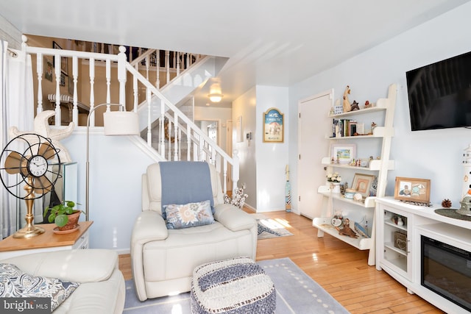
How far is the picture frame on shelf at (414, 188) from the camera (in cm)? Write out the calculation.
Endpoints: (394, 190), (430, 190)
Real span ~ 33.3 cm
Span in pixels = 430 - 394 = 36 px
Focal length ~ 250 px
Depth = focal length * real span / span in pixels = 250 * 33.3 / 36 = 231.2 cm
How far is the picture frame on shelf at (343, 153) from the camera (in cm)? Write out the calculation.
Endpoints: (331, 154), (356, 154)
Real span ~ 31.7 cm
Span in pixels = 356 - 331 = 25 px
Depth = focal length * real span / span in pixels = 250 * 31.7 / 25 = 317.0 cm
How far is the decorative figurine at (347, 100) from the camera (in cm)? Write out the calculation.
Endpoints: (346, 85), (346, 112)
Real span ~ 33.2 cm
Span in pixels = 112 - 85 = 27 px
Depth = focal length * real span / span in pixels = 250 * 33.2 / 27 = 307.4 cm
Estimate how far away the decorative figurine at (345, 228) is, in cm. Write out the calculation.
Endpoints: (344, 218), (355, 238)
Real span ~ 26.1 cm
Span in pixels = sqrt((355 - 344)**2 + (238 - 218)**2) = 23 px
Depth = focal length * real span / span in pixels = 250 * 26.1 / 23 = 283.7 cm
